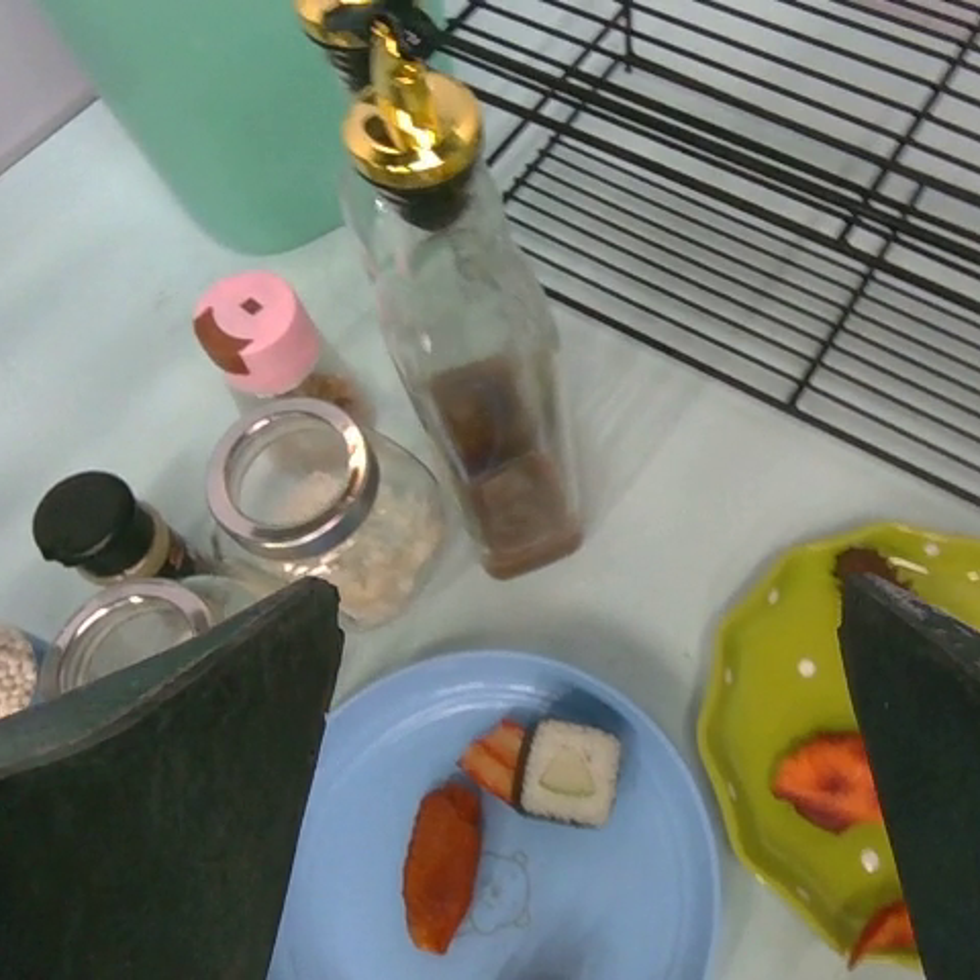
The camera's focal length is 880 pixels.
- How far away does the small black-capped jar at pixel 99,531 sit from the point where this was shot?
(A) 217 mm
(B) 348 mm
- B
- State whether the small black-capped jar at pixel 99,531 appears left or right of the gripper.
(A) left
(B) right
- A
